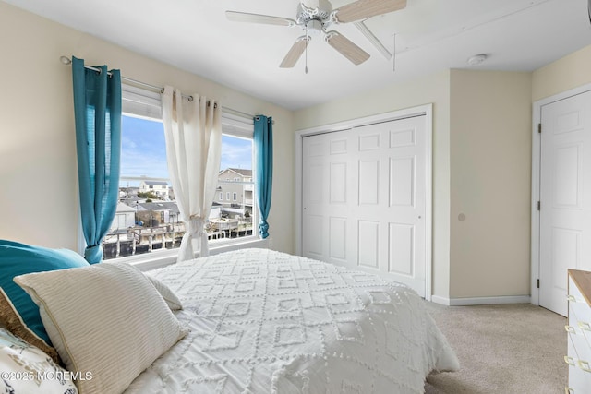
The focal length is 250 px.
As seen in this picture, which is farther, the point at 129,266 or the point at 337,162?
the point at 337,162

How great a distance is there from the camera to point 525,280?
9.18 ft

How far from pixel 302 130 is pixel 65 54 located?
2.83 metres

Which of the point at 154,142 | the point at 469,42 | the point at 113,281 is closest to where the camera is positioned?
the point at 113,281

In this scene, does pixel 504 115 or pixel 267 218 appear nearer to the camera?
pixel 504 115

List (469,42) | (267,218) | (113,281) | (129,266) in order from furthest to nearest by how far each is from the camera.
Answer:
(267,218) > (469,42) > (129,266) > (113,281)

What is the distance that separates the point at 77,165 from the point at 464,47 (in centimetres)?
352

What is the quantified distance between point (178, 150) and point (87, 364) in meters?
2.25

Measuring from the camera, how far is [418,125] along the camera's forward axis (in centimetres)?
298

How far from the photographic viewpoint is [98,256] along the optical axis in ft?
6.73

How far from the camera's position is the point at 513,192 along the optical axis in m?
2.77

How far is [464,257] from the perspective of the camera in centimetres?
277

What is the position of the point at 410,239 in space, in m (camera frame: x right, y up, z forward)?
(1.40, -0.52, 3.06)

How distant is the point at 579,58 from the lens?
2.33m

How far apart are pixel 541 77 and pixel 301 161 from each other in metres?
2.99

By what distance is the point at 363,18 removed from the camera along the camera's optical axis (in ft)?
4.79

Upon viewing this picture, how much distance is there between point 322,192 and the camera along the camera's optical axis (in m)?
3.90

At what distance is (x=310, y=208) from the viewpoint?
404 cm

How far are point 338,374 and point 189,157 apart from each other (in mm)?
2510

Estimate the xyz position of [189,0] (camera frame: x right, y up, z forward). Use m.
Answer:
(-0.74, 1.37, 1.74)

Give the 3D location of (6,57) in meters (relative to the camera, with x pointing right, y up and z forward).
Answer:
(-2.01, 0.97, 1.74)

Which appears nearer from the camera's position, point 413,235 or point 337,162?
point 413,235

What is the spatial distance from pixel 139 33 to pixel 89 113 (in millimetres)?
792
